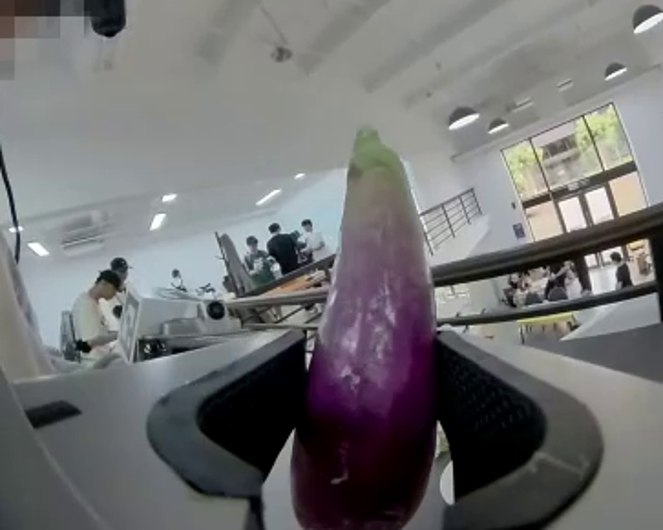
Input: Distance between the surface at x=174, y=17 and the surface at x=212, y=156 please
(Unit: meters)
Output: 1.46 m
Input: Looking at this photo, what's the depth of the surface at x=167, y=169? (Unit: meters)
Output: 2.45 m
Input: Straight-line distance, the surface at x=167, y=169 to the surface at x=587, y=84? (Unit: meters)
Output: 7.67 m
Input: Which one is farther, camera-wise: the surface at x=174, y=17 or the surface at x=568, y=86?
Output: the surface at x=568, y=86
